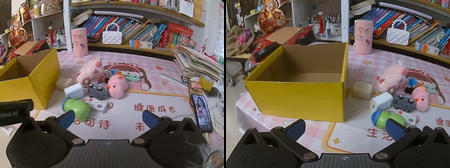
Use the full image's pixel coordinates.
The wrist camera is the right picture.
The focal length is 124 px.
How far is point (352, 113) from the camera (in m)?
0.31
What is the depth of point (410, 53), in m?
0.60
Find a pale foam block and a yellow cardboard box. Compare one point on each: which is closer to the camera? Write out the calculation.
Pale foam block: pixel (362, 90), depth: about 33.3 cm
Yellow cardboard box: pixel (299, 91), depth: about 22.5 cm
Comparison: 22.5 < 33.3
Closer to the camera: yellow cardboard box
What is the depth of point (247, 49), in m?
0.69
